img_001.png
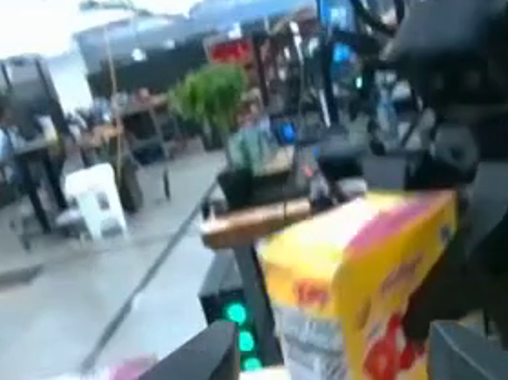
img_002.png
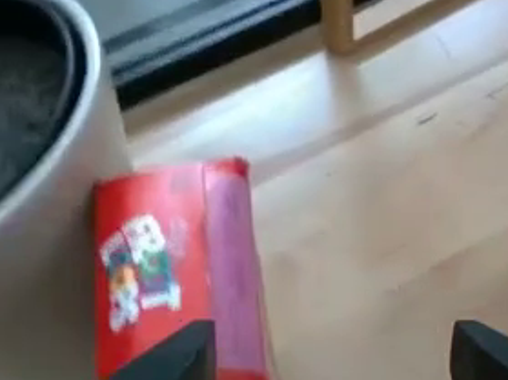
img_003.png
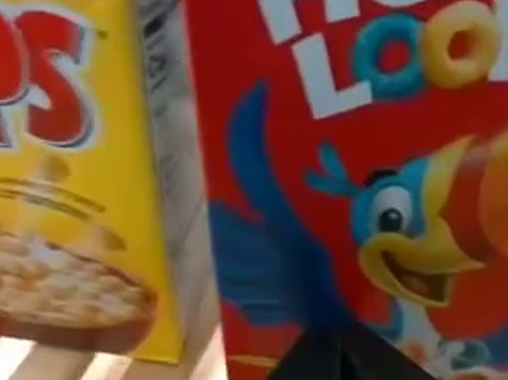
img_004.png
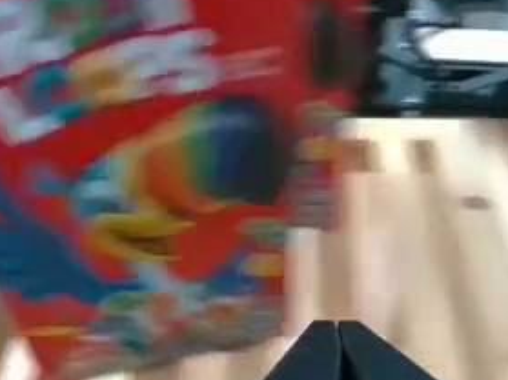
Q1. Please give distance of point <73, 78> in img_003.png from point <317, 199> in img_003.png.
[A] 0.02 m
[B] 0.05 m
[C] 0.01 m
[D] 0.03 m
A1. B

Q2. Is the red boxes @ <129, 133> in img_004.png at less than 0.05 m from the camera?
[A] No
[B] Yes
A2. A

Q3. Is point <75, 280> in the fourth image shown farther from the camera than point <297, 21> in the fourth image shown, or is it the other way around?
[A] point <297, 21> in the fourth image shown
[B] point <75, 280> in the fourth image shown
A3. B

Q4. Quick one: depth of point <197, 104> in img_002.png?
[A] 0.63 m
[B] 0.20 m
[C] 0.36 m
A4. C

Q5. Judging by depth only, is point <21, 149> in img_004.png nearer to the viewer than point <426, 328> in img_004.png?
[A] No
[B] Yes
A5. B

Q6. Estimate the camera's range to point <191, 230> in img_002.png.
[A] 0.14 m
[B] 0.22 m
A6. A

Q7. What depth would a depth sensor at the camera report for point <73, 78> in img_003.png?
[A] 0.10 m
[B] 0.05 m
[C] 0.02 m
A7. A

